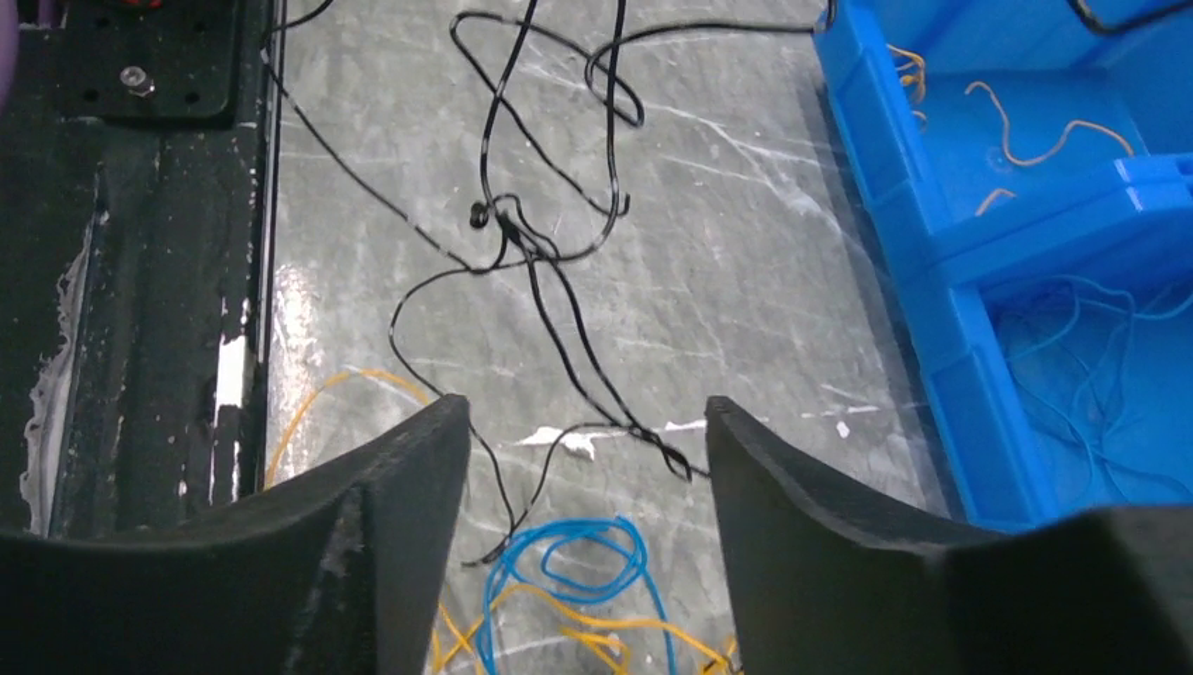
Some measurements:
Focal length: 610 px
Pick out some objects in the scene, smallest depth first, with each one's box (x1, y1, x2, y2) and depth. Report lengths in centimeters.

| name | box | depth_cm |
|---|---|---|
| blue cable | [476, 516, 678, 675] | 25.9 |
| black cable | [262, 0, 836, 565] | 29.1 |
| yellow cable | [888, 44, 927, 103] | 32.2 |
| blue plastic bin | [816, 0, 1193, 532] | 35.3 |

